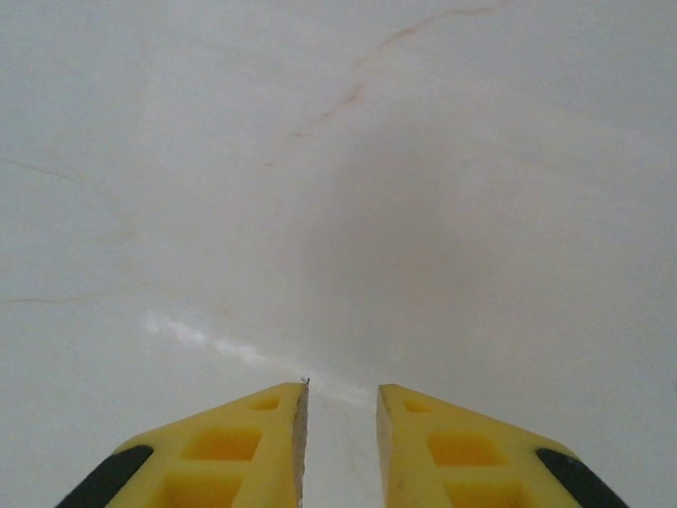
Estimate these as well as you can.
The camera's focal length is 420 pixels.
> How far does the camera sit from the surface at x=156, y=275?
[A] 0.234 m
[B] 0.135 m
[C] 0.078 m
B
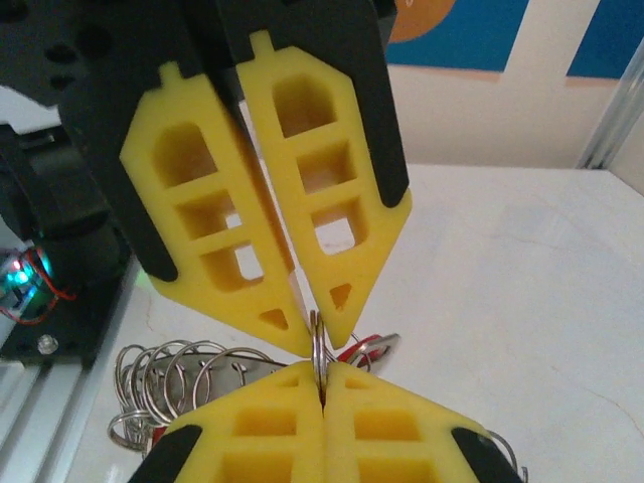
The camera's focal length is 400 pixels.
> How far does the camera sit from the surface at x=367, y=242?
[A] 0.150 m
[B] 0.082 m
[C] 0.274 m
B
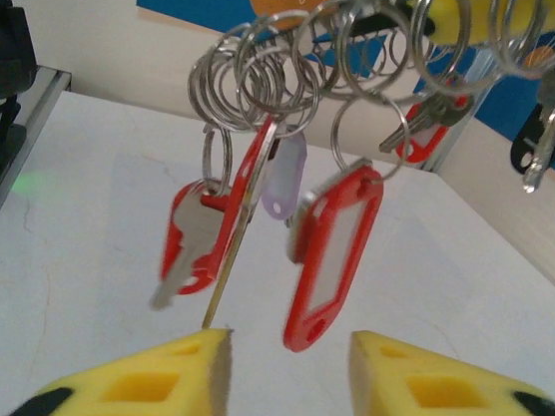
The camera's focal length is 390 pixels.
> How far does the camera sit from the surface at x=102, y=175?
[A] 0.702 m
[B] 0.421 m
B
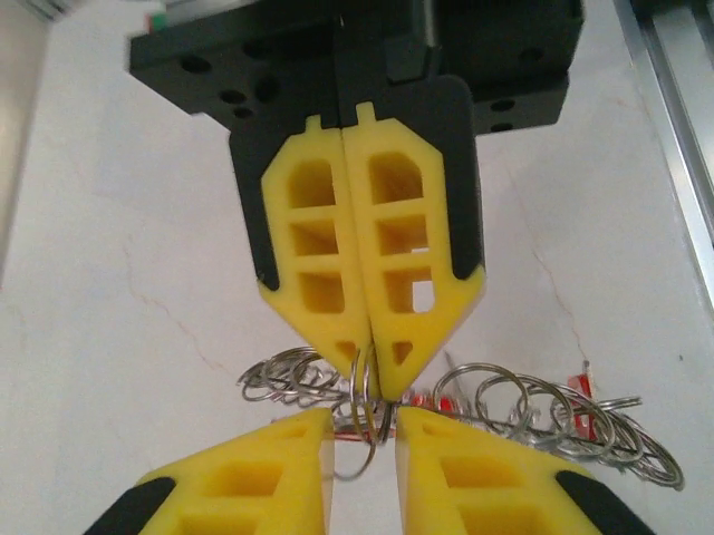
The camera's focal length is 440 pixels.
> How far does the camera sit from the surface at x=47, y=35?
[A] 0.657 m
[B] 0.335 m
A
